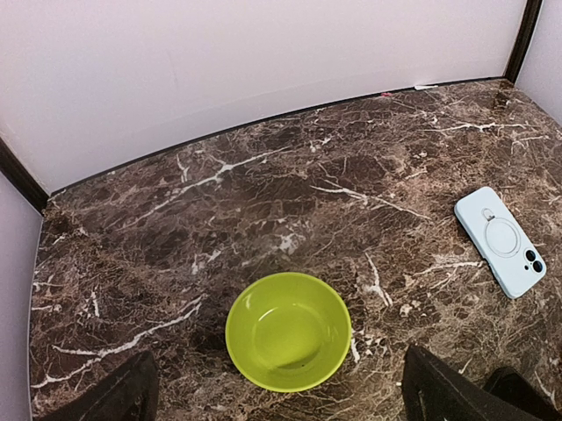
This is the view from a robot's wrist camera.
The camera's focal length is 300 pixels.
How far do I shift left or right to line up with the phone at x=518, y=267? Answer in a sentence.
Taken left-right from the claw, the phone is located 11.9 inches to the right.
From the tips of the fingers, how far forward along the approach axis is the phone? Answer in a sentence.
Along the gripper's pointing direction, the phone lies ahead of the fingertips by 6.8 inches.
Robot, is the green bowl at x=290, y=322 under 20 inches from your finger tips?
Yep.
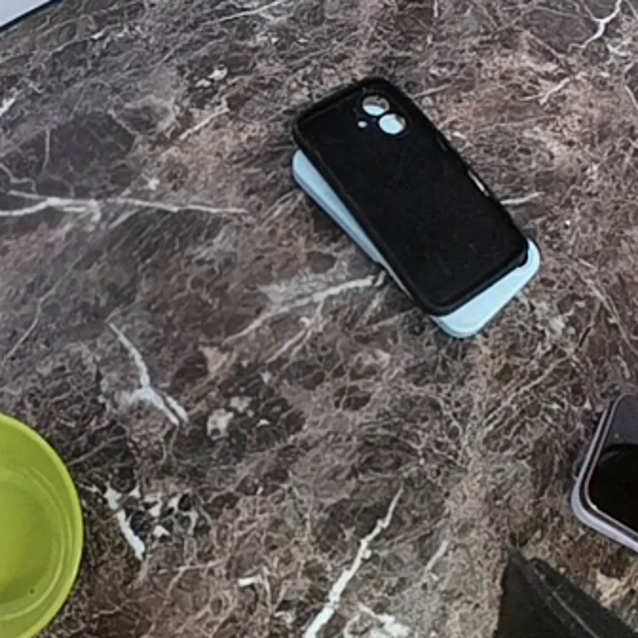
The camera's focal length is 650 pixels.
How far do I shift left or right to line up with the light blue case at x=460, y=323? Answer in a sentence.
Taken left-right from the claw, the light blue case is located 4.7 inches to the right.
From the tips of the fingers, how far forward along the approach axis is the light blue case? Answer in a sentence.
Along the gripper's pointing direction, the light blue case lies ahead of the fingertips by 9.2 inches.
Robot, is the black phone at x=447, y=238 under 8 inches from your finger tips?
Nope.
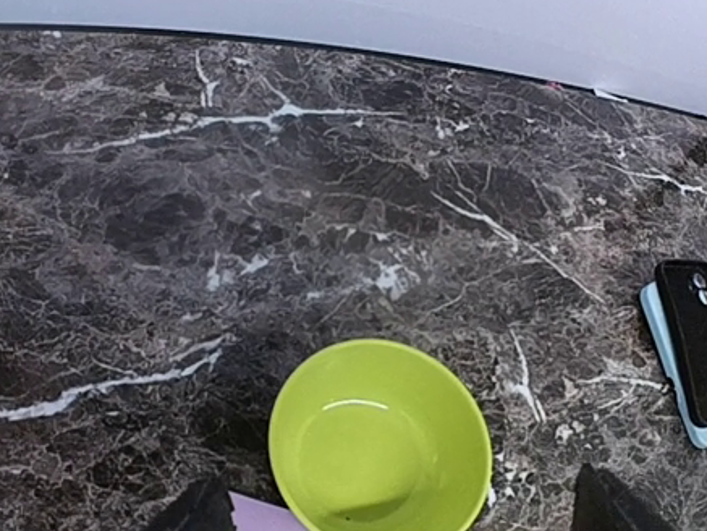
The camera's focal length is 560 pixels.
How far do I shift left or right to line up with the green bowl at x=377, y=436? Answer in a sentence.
Taken left-right from the claw, the green bowl is located 0.4 inches to the left.
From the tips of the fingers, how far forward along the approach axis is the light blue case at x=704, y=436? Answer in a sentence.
Along the gripper's pointing direction, the light blue case at x=704, y=436 lies ahead of the fingertips by 8.2 inches.
